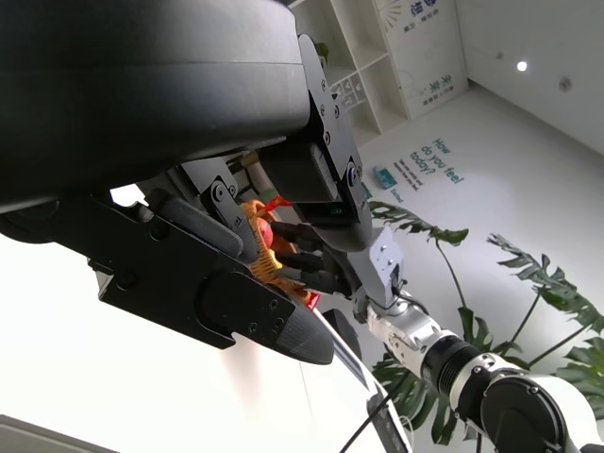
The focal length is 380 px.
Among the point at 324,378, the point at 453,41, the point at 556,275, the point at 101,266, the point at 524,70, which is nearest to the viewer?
the point at 101,266

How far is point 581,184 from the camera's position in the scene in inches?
113.49

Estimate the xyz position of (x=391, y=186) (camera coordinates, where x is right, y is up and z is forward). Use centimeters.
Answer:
(84.7, 40.6, 378.0)

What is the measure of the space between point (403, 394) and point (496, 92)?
138.27 inches

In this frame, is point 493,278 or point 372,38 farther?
point 372,38

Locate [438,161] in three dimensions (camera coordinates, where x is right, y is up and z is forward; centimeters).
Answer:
(129.7, 64.1, 369.5)

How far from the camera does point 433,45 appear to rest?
3.91 metres

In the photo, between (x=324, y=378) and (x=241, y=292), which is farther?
(x=324, y=378)

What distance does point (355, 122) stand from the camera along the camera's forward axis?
446.0cm

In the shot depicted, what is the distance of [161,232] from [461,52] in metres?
4.67

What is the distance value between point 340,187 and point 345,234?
24 millimetres

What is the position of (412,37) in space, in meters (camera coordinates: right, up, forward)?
(1.086, 1.950, 3.822)

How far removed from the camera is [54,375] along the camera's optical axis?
236mm

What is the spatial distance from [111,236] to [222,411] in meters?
0.35

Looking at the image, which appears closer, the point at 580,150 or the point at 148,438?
the point at 148,438

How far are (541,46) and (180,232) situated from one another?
3.76m

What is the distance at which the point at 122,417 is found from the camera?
10.50 inches

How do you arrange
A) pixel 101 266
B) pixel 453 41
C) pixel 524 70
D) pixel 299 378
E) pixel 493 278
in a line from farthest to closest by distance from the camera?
pixel 453 41, pixel 524 70, pixel 493 278, pixel 299 378, pixel 101 266

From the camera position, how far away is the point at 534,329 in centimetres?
237.8

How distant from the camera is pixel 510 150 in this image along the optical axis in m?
3.39

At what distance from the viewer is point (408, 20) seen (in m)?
3.72

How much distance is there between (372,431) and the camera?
2.927 feet

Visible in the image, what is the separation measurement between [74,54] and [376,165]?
4.13 m
